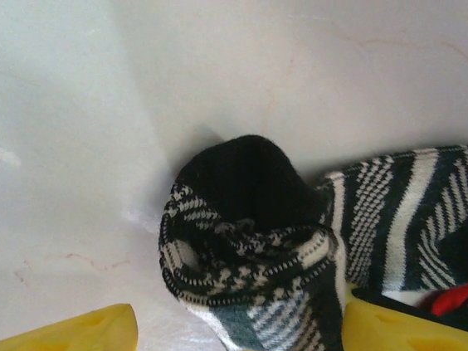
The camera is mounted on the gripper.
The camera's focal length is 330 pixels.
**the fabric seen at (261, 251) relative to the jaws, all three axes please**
0.3 in right, 0.6 in up and 0.6 in forward.

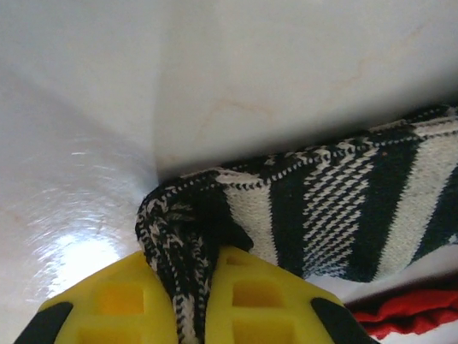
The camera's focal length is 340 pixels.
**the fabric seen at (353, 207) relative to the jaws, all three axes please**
1.6 in right, 0.7 in up and 0.0 in forward.

